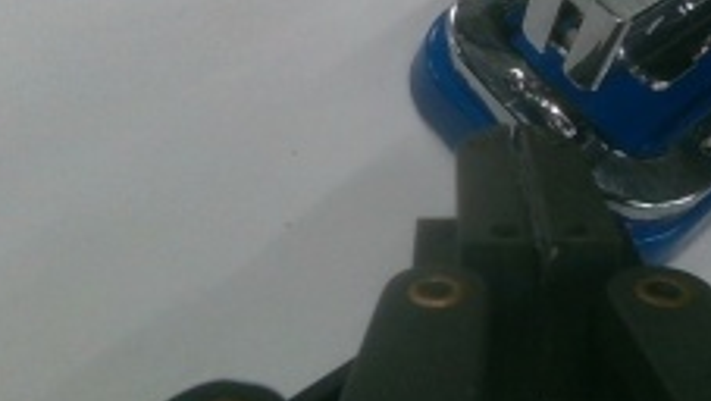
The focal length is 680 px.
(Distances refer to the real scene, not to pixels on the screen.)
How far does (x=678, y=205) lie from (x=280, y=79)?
0.071 metres

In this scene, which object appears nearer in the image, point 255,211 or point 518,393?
point 518,393

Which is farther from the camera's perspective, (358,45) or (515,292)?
(358,45)

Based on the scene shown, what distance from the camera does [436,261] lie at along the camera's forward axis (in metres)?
0.079

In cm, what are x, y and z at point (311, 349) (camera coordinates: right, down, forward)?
(-0.6, 2.2, 10.4)

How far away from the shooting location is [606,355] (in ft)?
0.221

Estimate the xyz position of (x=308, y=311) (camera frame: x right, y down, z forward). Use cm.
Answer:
(-0.7, 1.7, 10.7)

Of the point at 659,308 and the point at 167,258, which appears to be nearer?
the point at 659,308

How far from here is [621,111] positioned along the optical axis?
102 millimetres

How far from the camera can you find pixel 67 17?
131 millimetres

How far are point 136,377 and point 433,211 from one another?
50 millimetres

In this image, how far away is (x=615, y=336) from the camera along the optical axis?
0.064 meters

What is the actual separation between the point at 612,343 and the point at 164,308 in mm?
68

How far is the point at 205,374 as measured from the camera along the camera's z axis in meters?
0.103

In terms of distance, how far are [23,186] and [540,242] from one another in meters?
0.085

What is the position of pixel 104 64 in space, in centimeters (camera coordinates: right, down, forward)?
(-4.4, -2.5, 12.6)

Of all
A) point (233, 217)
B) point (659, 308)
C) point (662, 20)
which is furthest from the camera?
point (233, 217)

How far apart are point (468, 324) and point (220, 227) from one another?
59mm

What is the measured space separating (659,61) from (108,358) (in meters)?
0.091

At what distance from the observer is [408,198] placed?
11.4cm

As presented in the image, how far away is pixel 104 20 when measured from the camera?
13.1cm

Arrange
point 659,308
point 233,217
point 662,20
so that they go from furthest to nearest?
point 233,217, point 662,20, point 659,308

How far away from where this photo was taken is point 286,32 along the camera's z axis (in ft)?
0.425
